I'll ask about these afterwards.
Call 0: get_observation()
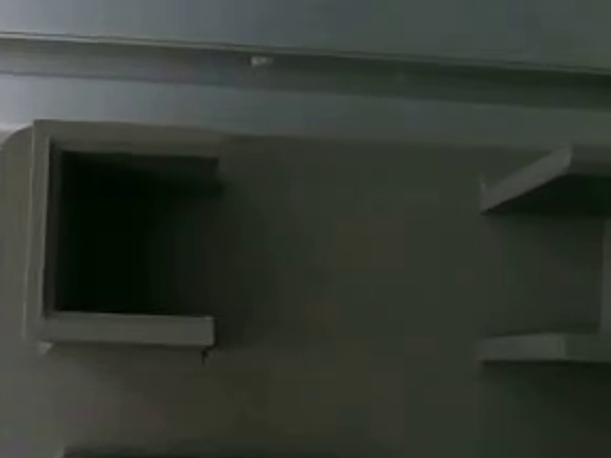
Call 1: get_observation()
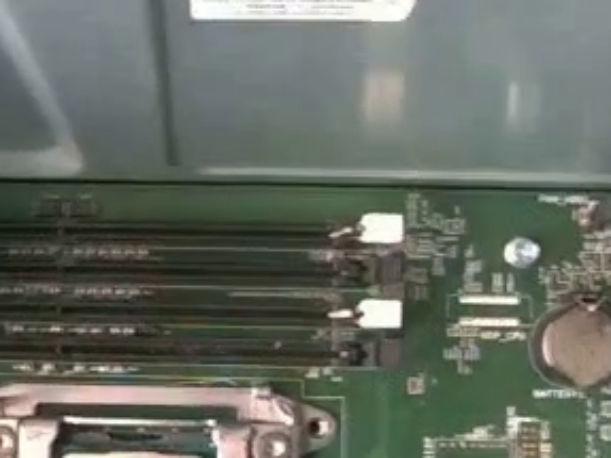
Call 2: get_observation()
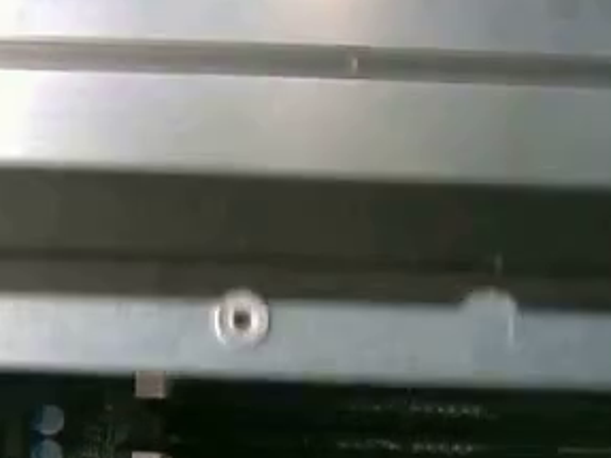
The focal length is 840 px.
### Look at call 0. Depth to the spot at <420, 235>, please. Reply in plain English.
The spot at <420, 235> lies at roughly 19.2 cm from the camera.

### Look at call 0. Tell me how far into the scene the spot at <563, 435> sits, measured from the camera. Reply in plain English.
From where the picture was taken, the spot at <563, 435> is about 19.2 cm away.

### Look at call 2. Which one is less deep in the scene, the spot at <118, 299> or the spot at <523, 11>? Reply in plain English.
Of the spot at <118, 299> and the spot at <523, 11>, the lower depth value goes to the spot at <118, 299>.

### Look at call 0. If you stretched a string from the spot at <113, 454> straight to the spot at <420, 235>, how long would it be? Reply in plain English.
The direct distance between the spot at <113, 454> and the spot at <420, 235> works out to 8.2 cm.

